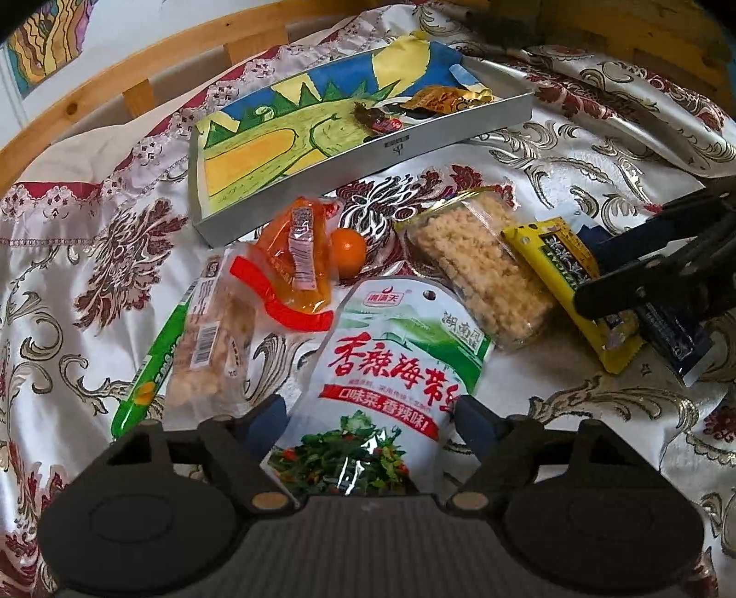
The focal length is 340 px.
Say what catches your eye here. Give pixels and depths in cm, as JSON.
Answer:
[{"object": "seaweed bag", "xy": [396, 368], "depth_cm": 15.5}, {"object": "little orange", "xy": [348, 246], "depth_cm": 22.0}, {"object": "rice cracker pack", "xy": [479, 276], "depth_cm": 18.9}, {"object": "orange packet", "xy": [299, 253], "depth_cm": 20.3}, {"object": "bed", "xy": [575, 193], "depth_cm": 24.8}, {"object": "shallow grey tray", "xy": [368, 152], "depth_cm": 26.4}]

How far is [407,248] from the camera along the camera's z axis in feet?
0.715

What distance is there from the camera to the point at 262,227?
28.0cm

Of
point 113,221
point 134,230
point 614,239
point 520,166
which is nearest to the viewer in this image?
point 614,239

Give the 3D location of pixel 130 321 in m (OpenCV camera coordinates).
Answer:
(-0.190, 0.002, 0.221)

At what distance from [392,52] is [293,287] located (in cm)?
42.4

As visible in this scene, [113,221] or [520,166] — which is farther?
[113,221]

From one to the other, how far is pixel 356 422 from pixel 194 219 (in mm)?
234

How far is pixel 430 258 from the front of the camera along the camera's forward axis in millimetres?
201

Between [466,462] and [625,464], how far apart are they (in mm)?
93

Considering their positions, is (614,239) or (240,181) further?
(240,181)

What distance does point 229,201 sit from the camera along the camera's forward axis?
30.6 centimetres

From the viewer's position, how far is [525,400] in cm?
15.7

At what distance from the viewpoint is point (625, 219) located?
0.730 ft

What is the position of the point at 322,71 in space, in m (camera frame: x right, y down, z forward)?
(-0.070, -0.350, 0.387)

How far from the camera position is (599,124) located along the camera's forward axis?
0.946 ft

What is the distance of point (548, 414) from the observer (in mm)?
143

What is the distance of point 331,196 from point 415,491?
0.240 meters
